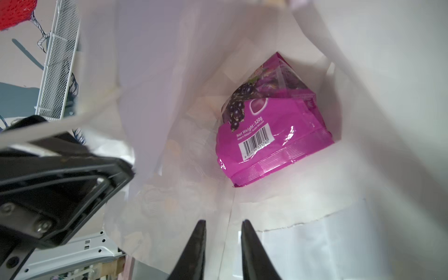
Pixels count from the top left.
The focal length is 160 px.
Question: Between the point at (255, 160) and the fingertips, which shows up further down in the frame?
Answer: the fingertips

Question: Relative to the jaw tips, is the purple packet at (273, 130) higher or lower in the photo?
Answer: higher

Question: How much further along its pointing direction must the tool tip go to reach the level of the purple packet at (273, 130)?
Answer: 10.2 cm

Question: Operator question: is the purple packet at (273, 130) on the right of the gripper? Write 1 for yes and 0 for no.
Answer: 1

